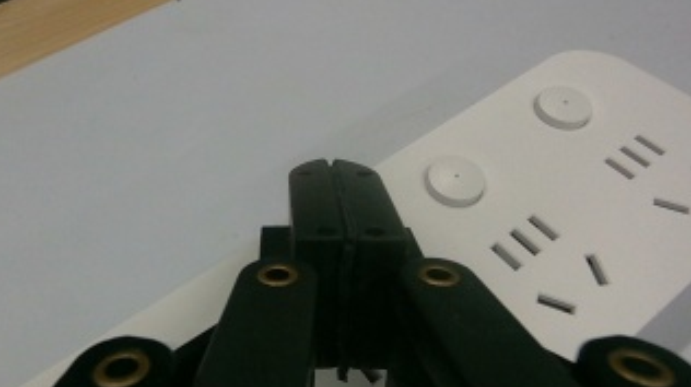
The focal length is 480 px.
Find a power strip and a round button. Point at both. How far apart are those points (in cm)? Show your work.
Power strip: pixel (578, 186), depth ≈ 11.9 cm
Round button: pixel (563, 106), depth ≈ 13.1 cm
Offset across the image ≈ 2.4 cm
Depth offset = 13.1 - 11.9 = 1.2 cm
Distance = √(offset across the image² + depth offset²) = √(2.4² + 1.2²) = 2.7 cm
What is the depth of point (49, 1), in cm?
26.8
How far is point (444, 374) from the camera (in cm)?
6.2
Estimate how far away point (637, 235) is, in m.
0.111
